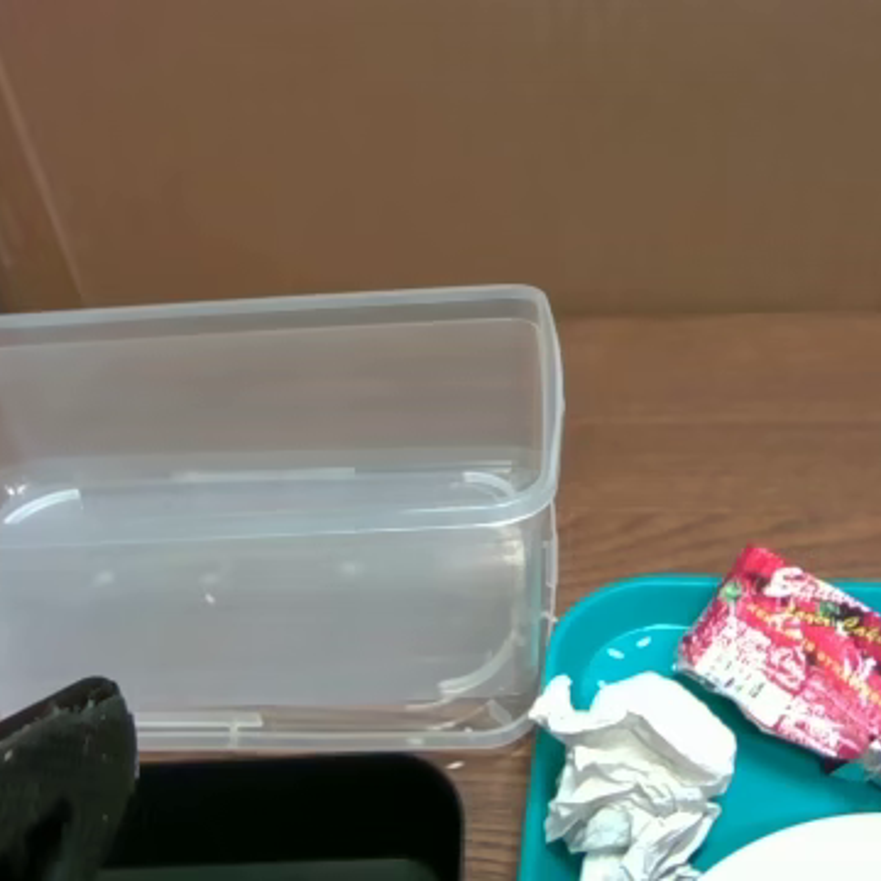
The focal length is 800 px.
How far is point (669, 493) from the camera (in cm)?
41.7
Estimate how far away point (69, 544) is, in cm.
24.9
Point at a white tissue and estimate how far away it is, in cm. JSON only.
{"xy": [649, 745], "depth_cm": 24.5}
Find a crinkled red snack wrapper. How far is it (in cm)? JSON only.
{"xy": [791, 647], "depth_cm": 29.2}
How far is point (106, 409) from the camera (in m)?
0.42
